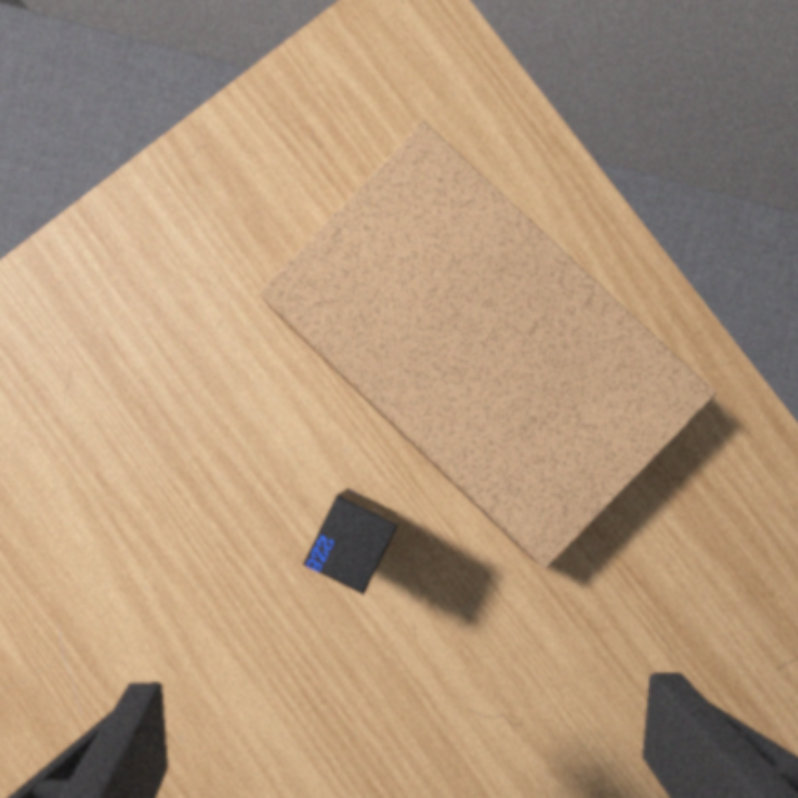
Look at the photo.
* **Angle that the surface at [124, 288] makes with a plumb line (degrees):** 90 deg
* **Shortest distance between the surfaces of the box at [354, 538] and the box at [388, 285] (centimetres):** 2.2 cm
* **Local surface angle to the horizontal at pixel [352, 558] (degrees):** 0 deg
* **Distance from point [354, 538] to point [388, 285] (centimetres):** 8.6 cm
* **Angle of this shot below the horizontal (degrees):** 84 deg
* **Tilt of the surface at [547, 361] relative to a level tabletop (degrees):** 0 deg
